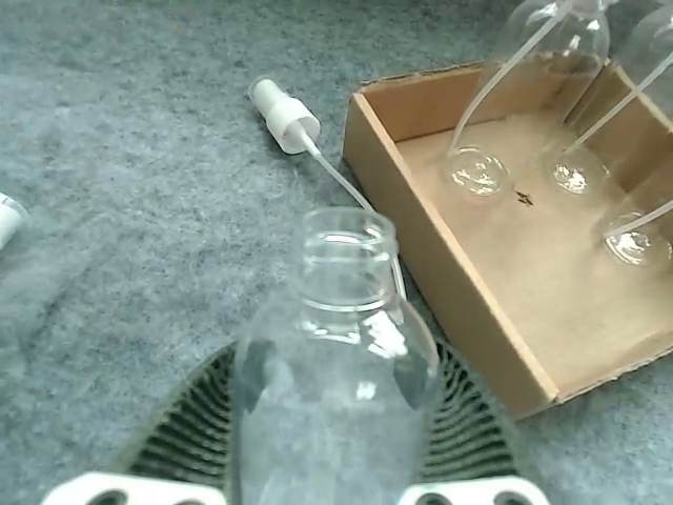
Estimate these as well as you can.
**Depth estimate for the spot at pixel x=627, y=97, please. A rough figure will do.**
24 cm.

**Range to the spot at pixel x=433, y=275? A rough figure will do.**
19 cm.

**Give the 3D distance separating the spot at pixel x=241, y=275 and the spot at pixel x=385, y=112. A rough figure will do.**
11 cm.

**Along the viewing direction, how far away is the spot at pixel x=385, y=112? A rough figure will do.**
23 cm.

**checking depth order, the spot at pixel x=180, y=119 or the spot at pixel x=241, y=275 nearer the camera?**
The spot at pixel x=241, y=275.

**What depth would a depth sensor at the camera report for the spot at pixel x=81, y=65? A rough figure will do.**
26 cm.

